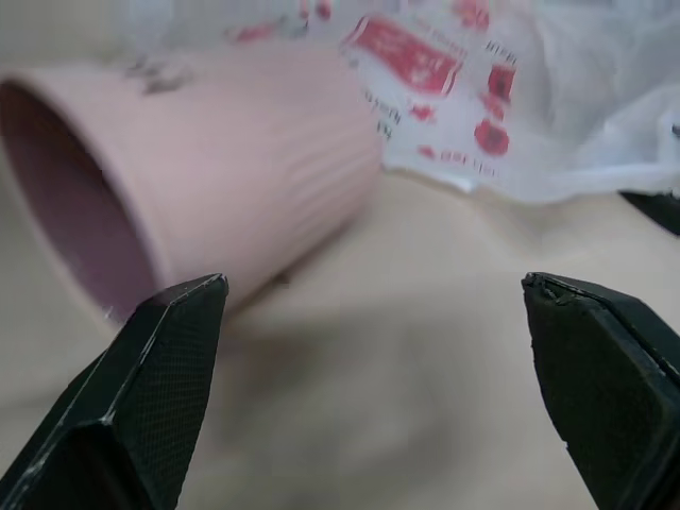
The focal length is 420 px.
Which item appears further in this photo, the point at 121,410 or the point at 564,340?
the point at 564,340

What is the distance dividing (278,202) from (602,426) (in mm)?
91

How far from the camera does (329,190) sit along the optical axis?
0.139m

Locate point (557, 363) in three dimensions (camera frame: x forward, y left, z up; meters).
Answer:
(0.084, -0.045, -0.022)

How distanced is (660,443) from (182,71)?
130 millimetres

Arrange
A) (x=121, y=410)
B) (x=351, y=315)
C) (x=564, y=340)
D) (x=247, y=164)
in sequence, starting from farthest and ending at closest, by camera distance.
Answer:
(x=351, y=315) → (x=247, y=164) → (x=564, y=340) → (x=121, y=410)

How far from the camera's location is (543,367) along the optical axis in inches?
3.57

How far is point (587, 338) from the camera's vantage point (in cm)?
7.4

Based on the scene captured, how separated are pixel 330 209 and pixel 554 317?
0.079 m

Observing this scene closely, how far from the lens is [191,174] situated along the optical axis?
100 mm

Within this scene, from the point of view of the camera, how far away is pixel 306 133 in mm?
130

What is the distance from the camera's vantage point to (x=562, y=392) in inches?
3.24

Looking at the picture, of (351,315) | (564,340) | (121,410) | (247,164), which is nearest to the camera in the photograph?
(121,410)

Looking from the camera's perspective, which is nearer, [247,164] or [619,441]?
[619,441]

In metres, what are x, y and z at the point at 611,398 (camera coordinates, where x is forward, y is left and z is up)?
(0.068, -0.046, -0.024)

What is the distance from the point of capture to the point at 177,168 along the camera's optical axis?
99 mm

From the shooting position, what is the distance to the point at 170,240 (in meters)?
0.096

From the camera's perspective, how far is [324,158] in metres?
0.135

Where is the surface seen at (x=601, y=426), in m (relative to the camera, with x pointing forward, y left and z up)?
(0.070, -0.045, -0.029)

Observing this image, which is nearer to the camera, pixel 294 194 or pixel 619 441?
pixel 619 441

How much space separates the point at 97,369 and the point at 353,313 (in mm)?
111
